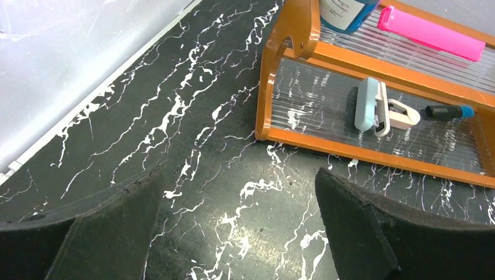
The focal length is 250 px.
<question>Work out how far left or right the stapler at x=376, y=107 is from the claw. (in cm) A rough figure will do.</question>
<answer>23 centimeters right</answer>
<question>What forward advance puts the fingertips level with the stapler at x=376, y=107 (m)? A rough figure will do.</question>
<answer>0.24 meters</answer>
